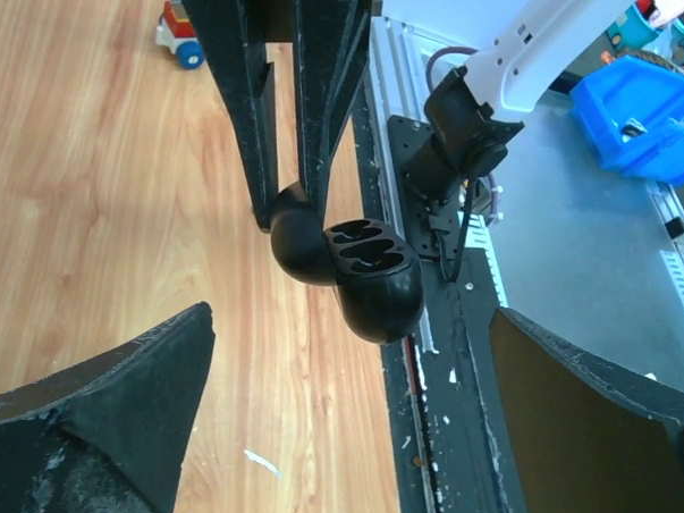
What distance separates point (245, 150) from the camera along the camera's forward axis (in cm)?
15.6

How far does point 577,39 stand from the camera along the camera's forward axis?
1.265ft

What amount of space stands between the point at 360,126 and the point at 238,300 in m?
0.281

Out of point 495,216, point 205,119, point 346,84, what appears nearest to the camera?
point 346,84

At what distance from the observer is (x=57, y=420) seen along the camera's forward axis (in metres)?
0.072

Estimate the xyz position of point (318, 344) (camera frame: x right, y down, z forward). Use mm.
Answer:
(-20, 76, 428)

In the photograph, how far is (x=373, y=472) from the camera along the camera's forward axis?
1.288ft

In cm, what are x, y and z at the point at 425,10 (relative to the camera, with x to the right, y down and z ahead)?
(12.5, -36.5, 72.4)

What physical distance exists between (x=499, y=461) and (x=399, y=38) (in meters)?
0.579

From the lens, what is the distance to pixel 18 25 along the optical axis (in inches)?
18.21

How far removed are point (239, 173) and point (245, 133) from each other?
340mm

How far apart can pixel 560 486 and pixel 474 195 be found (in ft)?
1.769

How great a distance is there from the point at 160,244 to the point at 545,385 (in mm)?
368

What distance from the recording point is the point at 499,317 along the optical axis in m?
0.142

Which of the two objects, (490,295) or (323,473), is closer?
(323,473)

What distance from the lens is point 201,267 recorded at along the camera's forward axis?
419mm

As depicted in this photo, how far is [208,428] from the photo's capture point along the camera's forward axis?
360 mm

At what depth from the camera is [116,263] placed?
392 millimetres

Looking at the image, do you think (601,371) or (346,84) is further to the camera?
(346,84)

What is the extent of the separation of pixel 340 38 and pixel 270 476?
0.320m

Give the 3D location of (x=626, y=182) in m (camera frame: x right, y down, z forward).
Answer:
(0.465, -0.121, 0.783)

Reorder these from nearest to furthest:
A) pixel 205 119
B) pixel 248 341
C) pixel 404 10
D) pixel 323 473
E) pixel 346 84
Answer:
pixel 346 84 < pixel 323 473 < pixel 248 341 < pixel 205 119 < pixel 404 10

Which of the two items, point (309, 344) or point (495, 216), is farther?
point (495, 216)
